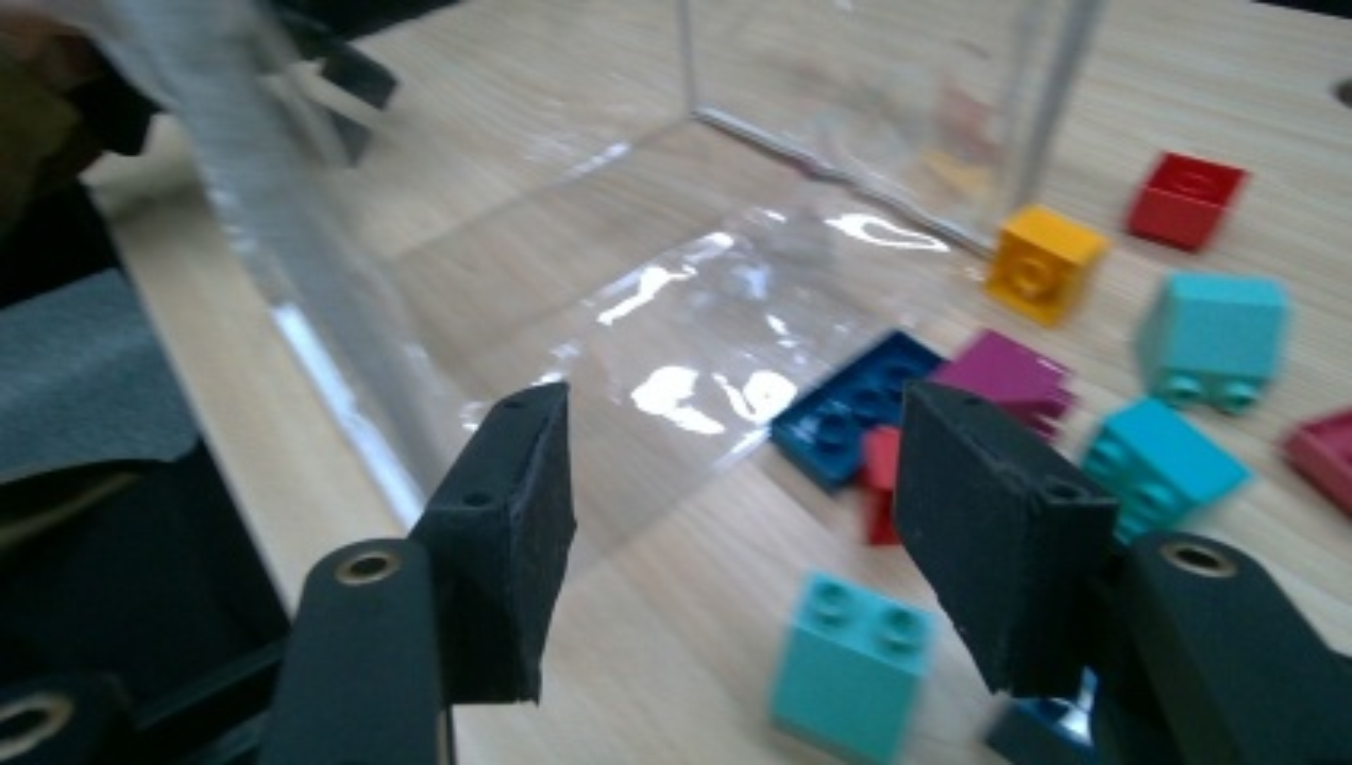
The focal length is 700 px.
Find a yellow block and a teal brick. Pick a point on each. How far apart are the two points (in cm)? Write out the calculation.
Yellow block: pixel (1050, 250), depth ~ 24.0 cm
Teal brick: pixel (1155, 463), depth ~ 17.9 cm
Difference across the image ~ 6.8 cm
Depth difference = 24.0 - 17.9 = 6.1 cm
Straight-line distance = sqrt(difference across the image**2 + depth difference**2) = sqrt(6.8**2 + 6.1**2) = 9.1 cm
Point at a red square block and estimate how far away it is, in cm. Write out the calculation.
Location: (1190, 189)
Edge pixels: (1148, 182), (1222, 219)
Size in the image = sqrt((1222 - 1148)**2 + (219 - 182)**2) = 83 px
Physical size ~ 3.3 cm
Depth = focal length * physical size / size in the image = 700 * 3.3 / 83 = 27.8 cm
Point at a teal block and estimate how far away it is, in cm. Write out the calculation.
Location: (856, 651)
Edge pixels: (787, 649), (916, 694)
Size in the image = sqrt((916 - 787)**2 + (694 - 649)**2) = 137 px
Physical size ~ 3.0 cm
Depth = focal length * physical size / size in the image = 700 * 3.0 / 137 = 15.3 cm
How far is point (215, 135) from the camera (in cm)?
11.5
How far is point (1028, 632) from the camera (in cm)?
7.2
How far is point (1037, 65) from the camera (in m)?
0.239
